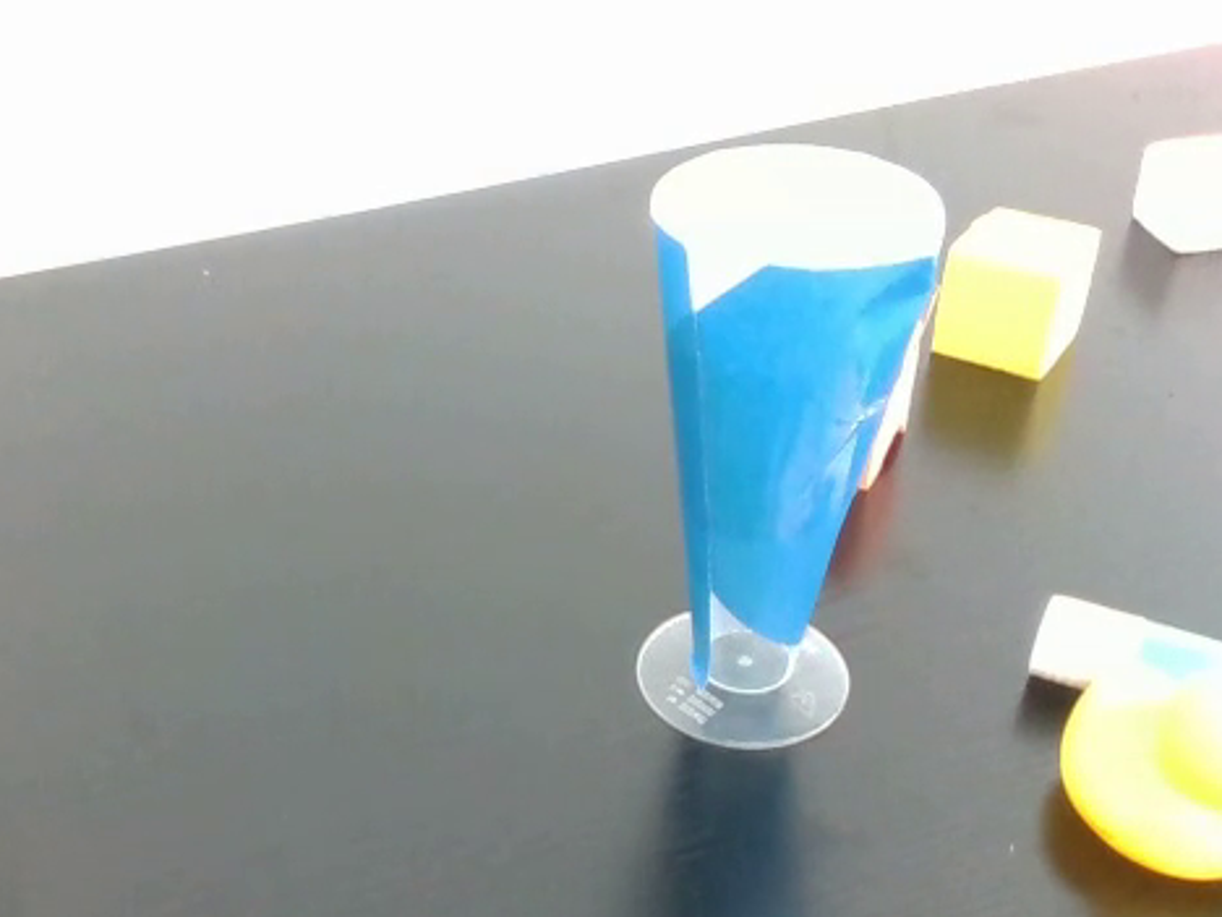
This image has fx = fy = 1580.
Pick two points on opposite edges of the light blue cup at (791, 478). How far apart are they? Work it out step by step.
Real size ≈ 13.7 cm
Opposite edges: (785, 744), (799, 146)
Size in pixels = √((799 - 785)² + (744 - 146)²) = 598 px
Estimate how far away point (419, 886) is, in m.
0.347
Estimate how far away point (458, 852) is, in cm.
35.5
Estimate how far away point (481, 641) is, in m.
0.414
